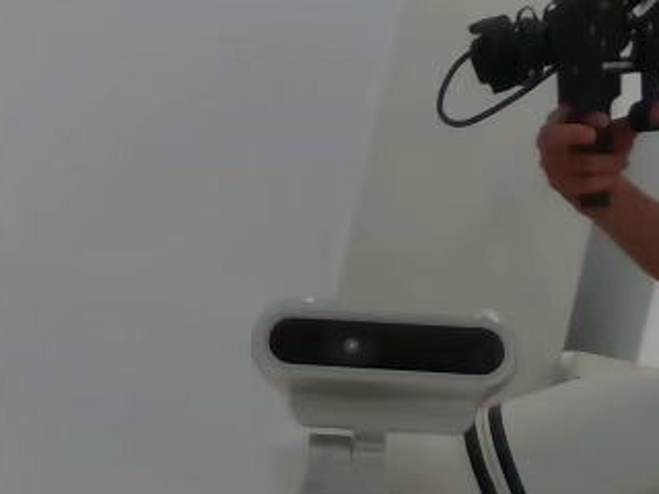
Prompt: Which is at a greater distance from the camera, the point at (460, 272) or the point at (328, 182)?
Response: The point at (460, 272).

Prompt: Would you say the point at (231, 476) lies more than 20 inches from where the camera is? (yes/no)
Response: Yes.

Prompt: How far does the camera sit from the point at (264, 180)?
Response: 34.0 inches.

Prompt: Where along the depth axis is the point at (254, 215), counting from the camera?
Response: 33.9 inches.

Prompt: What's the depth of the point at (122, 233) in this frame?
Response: 33.8 inches.

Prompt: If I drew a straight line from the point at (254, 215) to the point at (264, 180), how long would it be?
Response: 1.0 inches.

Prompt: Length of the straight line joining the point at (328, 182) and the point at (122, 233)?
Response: 5.8 inches.

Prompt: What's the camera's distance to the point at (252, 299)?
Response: 33.7 inches.

